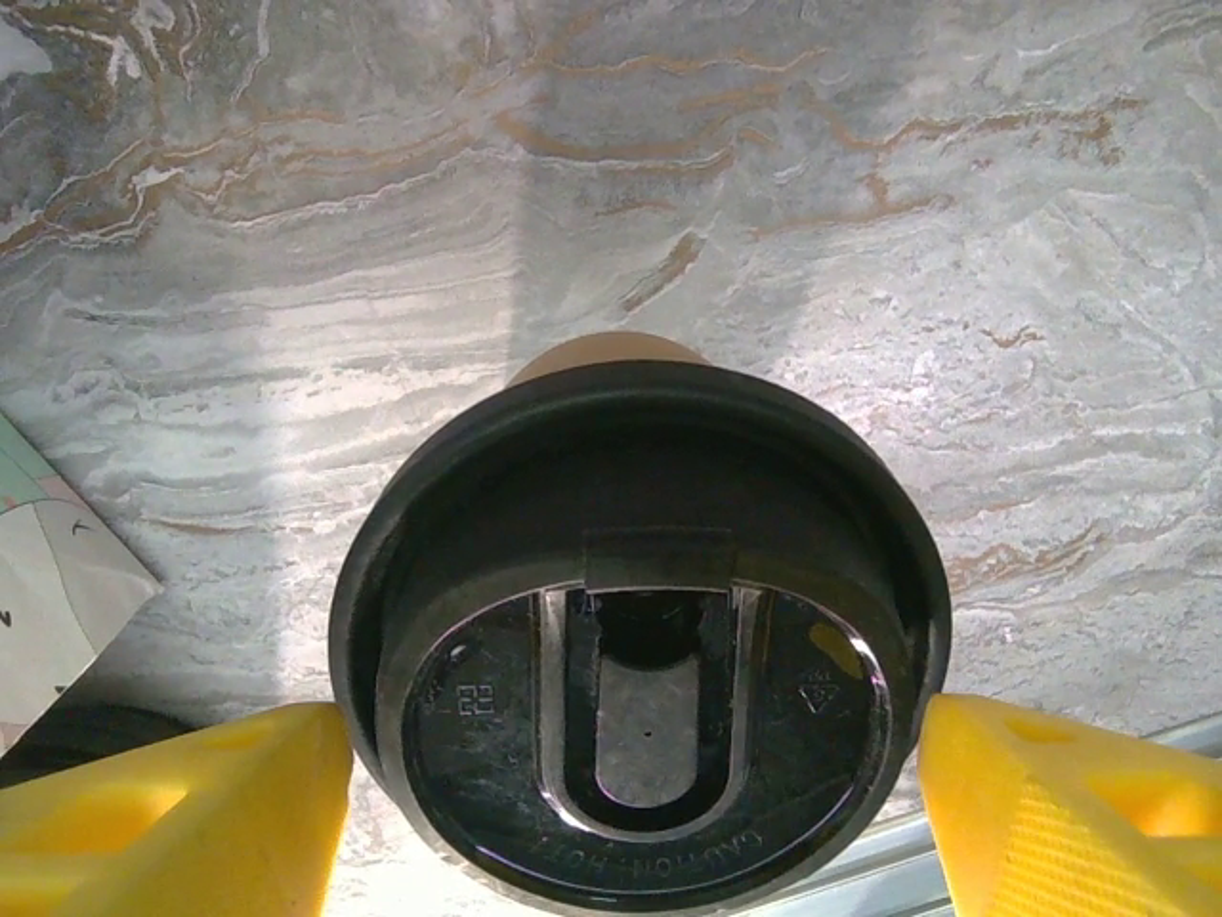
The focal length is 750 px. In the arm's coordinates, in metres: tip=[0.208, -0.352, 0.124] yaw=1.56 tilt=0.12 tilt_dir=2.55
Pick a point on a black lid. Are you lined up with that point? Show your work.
Black lid: pixel (642, 610)
Spot straight below the gripper: (630, 741)
Gap right in the picture ≈ 0.002 m
Gap up in the picture ≈ 0.018 m
Picture right, in the arm's axes = (cos(yaw), sin(yaw)) = (cos(1.56), sin(1.56)) = (0.011, 1.000)
Picture up, in the arm's axes = (-sin(yaw), cos(yaw)) = (-1.000, 0.011)
Move = gap right × picture right + gap up × picture up = 0.002 × (0.011, 1.000) + 0.018 × (-1.000, 0.011) = (-0.018, 0.002) m
Goal = tip + move = (0.208, -0.352) + (-0.018, 0.002) = (0.190, -0.350) m
Distance to move = √((-0.018)² + 0.002²) = 0.018 m
Lined up (within 0.02 m)? 0.018 < 0.02, so yes
